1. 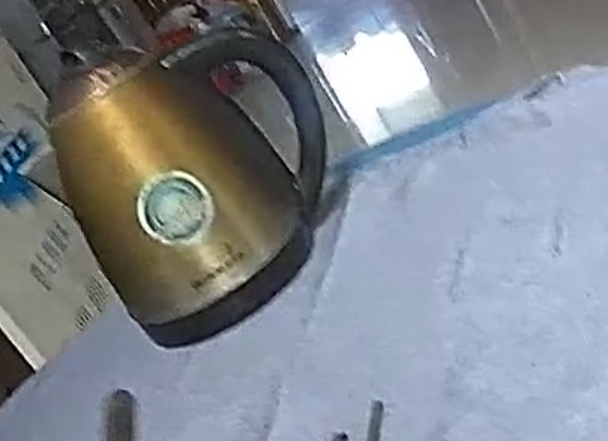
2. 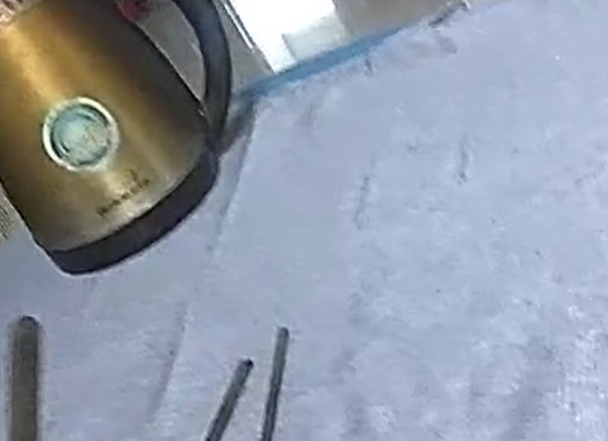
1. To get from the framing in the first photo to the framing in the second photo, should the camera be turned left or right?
Right
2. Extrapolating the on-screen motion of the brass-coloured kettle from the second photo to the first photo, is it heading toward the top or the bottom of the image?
The bottom
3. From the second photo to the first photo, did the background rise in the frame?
No
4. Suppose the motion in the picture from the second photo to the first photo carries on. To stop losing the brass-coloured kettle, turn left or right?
Right
